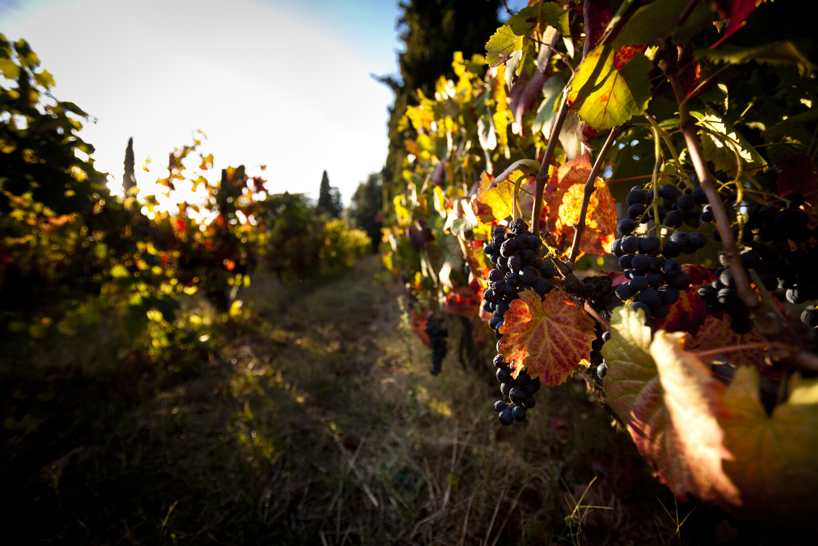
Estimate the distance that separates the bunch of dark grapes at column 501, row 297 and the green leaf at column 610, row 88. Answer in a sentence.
The actual distance between the bunch of dark grapes at column 501, row 297 and the green leaf at column 610, row 88 is close to 212mm.

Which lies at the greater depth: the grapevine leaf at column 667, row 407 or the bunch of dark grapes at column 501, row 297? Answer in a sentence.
In terms of distance to the camera, between the grapevine leaf at column 667, row 407 and the bunch of dark grapes at column 501, row 297 the larger belongs to the bunch of dark grapes.

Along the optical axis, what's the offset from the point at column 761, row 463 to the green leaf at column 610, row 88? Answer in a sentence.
The depth gap between the point at column 761, row 463 and the farther green leaf at column 610, row 88 is 119mm.

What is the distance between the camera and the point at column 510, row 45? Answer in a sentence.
The scene depth at the point at column 510, row 45 is 395mm.

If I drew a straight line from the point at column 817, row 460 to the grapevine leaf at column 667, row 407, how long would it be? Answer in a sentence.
Between the point at column 817, row 460 and the grapevine leaf at column 667, row 407, the distance is 65mm.

